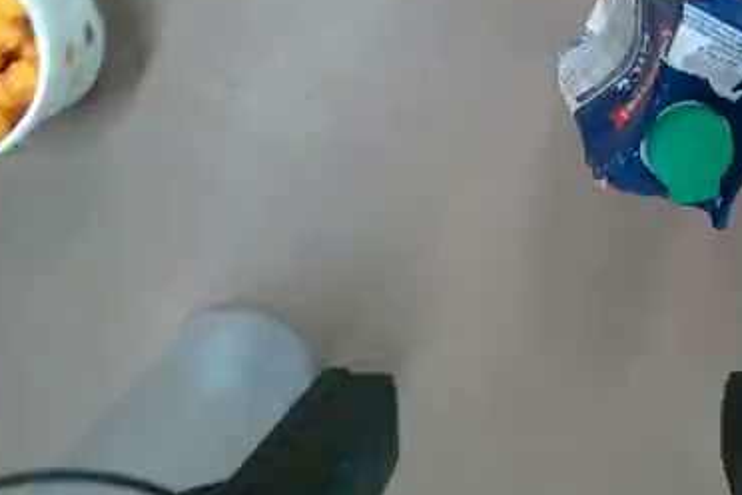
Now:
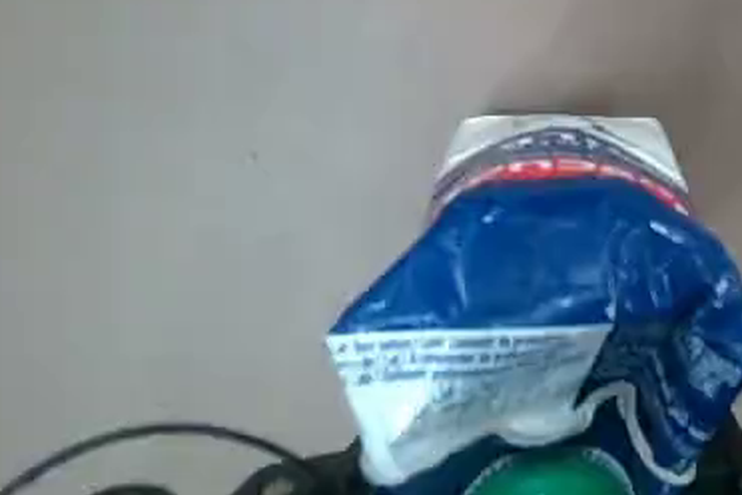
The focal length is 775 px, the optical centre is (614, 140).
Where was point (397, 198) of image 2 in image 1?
[537, 12]
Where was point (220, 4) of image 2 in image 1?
out of view
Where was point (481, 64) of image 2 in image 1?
out of view
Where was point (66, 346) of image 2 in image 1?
[285, 47]
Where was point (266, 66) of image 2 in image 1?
out of view
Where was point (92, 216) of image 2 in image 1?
out of view
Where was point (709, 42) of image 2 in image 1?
out of view
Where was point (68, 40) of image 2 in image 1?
out of view
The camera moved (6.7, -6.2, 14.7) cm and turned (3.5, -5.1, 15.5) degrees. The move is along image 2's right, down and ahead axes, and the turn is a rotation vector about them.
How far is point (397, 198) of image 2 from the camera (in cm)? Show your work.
Same point in image 1: (537, 12)
Lens distortion: small
Without the rotation = (537, 12) rotated by (-3.5, 5.1, -15.5) degrees = (581, 76)
Disparity in x = 581 − 397 = 184 px
Pixels from centre = 581 − 614 = -33 px
Depth = (focal length × move right − pixels from centre × move ahead) ÷ disparity = (775 × 6.7 − (-33) × 14.7) ÷ 184 = (5192.5 − (-485.1)) ÷ 184 = 5677.6 ÷ 184 = 30.9 cm
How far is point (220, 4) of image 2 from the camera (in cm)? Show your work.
Same point in image 1: out of view, so can't triangulate
Depth by eye ≈ 29.3 cm
